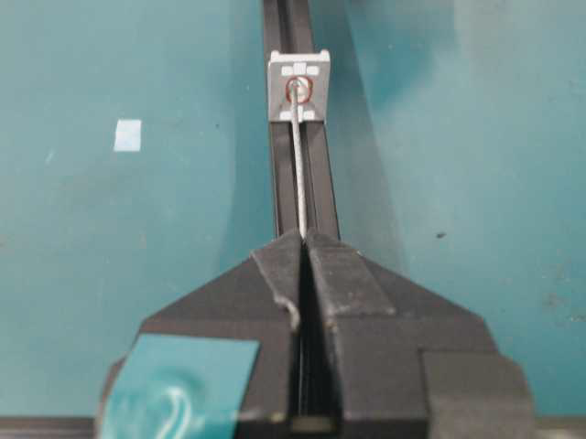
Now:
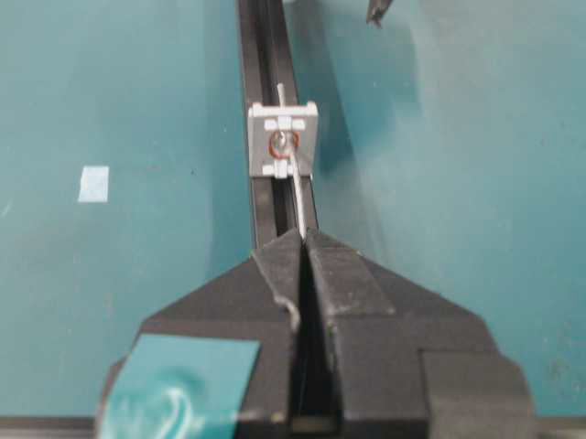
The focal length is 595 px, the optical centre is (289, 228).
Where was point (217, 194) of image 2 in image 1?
[240, 145]
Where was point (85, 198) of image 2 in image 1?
[120, 148]
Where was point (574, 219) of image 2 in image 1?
[577, 169]
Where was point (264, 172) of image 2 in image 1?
[281, 117]
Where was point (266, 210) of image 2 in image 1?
[284, 152]
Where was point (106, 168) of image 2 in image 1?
[139, 122]
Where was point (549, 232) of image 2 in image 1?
[553, 181]
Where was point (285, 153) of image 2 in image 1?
[300, 98]
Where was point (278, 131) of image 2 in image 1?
[294, 77]
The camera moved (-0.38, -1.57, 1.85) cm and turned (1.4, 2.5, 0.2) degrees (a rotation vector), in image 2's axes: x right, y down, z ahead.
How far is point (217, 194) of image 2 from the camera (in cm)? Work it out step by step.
Same point in image 1: (240, 145)
Lens distortion: small
Corrected for the turn = (240, 145) rotated by (-1.4, -2.5, -0.2) degrees = (214, 160)
Disparity in y = 160 − 194 = -34 px
Pixels from centre = 160 − 228 = -68 px
Depth = (focal length × move down − pixels from centre × move ahead) / disparity = (595 × (-1.57) − (-68) × 1.85) / (-34) = (-934.15 − (-125.8)) / (-34) = -808.35 / (-34) = 23.8 cm
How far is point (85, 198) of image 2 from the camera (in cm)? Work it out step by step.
Same point in image 1: (120, 148)
Lens distortion: small
Corrected for the turn = (120, 148) rotated by (-1.4, -2.5, -0.2) degrees = (92, 162)
Disparity in y = 162 − 198 = -36 px
Pixels from centre = 162 − 228 = -66 px
Depth = (focal length × move down − pixels from centre × move ahead) / disparity = (595 × (-1.57) − (-66) × 1.85) / (-36) = (-934.15 − (-122.1)) / (-36) = -812.05 / (-36) = 22.6 cm
